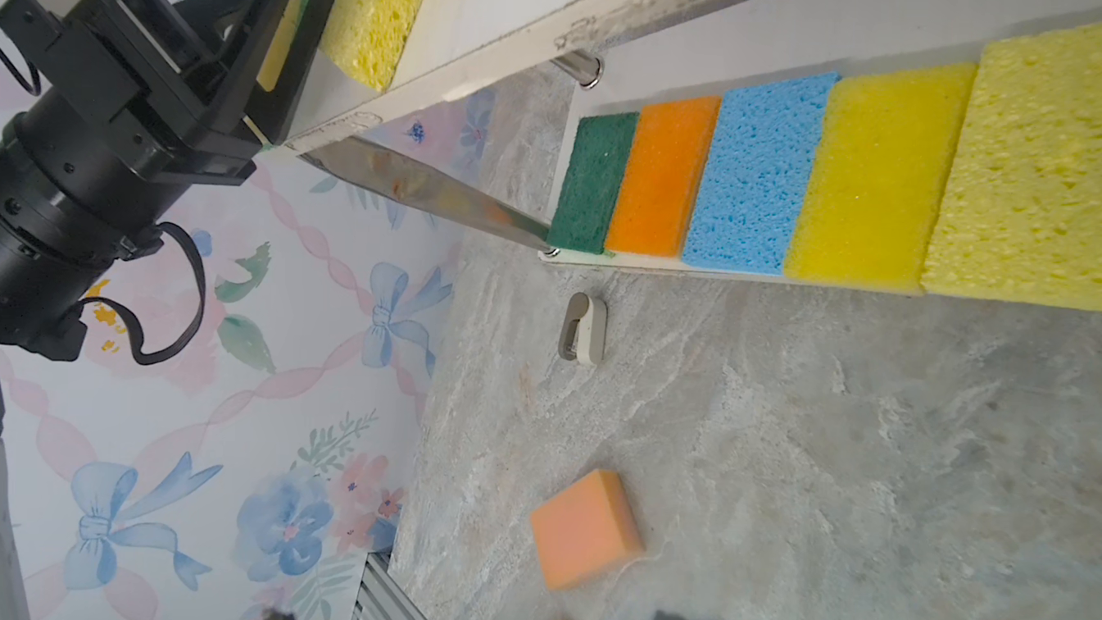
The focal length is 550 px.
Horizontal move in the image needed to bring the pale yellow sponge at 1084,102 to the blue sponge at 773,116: left.
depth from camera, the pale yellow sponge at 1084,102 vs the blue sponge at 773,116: closer
